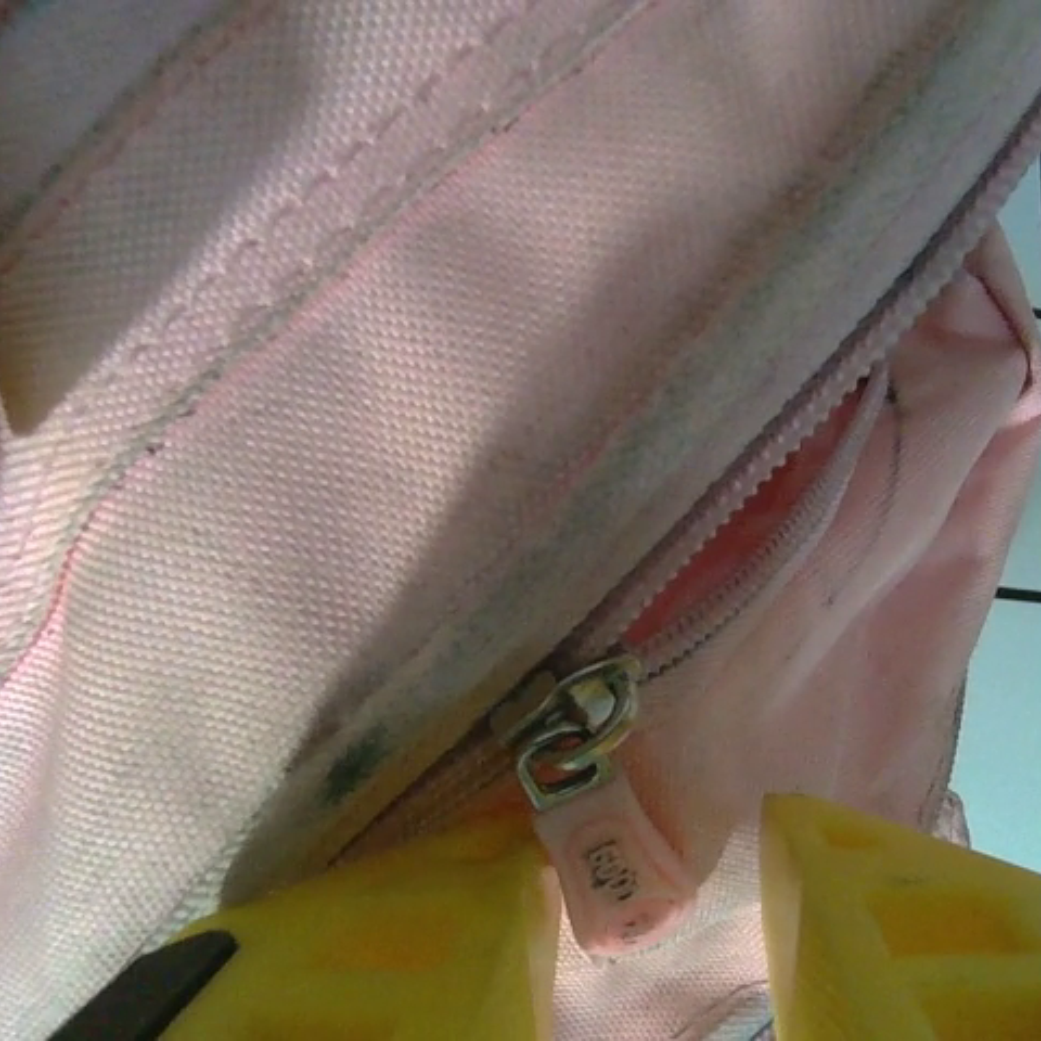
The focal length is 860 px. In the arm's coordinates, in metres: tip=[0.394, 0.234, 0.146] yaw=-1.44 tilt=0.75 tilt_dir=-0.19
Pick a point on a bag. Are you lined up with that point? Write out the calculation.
Bag: at (512, 384)
Going straight down, the gripper lands at: (658, 845)
Offset right in the image ≈ -0.020 m
Offset up in the image ≈ 0.039 m
Image right, in the arm's axes = (cos(yaw), sin(yaw)) = (cos(-1.44), sin(-1.44)) = (0.130, -0.991)
Image up, in the arm's axes = (-sin(yaw), cos(yaw)) = (0.991, 0.130)
Move = offset right × image right + offset up × image up = -0.020 × (0.130, -0.991) + 0.039 × (0.991, 0.130) = (0.036, 0.025) m
Goal = tip + move = (0.394, 0.234) + (0.036, 0.025) = (0.430, 0.259) m
Distance to move = √(0.036² + 0.025²) = 0.044 m
Lined up (within 0.02 m)? 0.044 ≥ 0.02, so no
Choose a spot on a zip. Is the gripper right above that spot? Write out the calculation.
Zip: at (556, 736)
Going straight down, the gripper lands at: (658, 845)
Offset right in the image ≈ -0.014 m
Offset up in the image ≈ 0.012 m
Image right, in the arm's axes = (cos(yaw), sin(yaw)) = (cos(-1.44), sin(-1.44)) = (0.130, -0.991)
Image up, in the arm's axes = (-sin(yaw), cos(yaw)) = (0.991, 0.130)
Move = offset right × image right + offset up × image up = -0.014 × (0.130, -0.991) + 0.012 × (0.991, 0.130) = (0.010, 0.015) m
Goal = tip + move = (0.394, 0.234) + (0.010, 0.015) = (0.404, 0.249) m
Distance to move = √(0.010² + 0.015²) = 0.018 m
Lined up (within 0.02 m)? 0.018 < 0.02, so yes
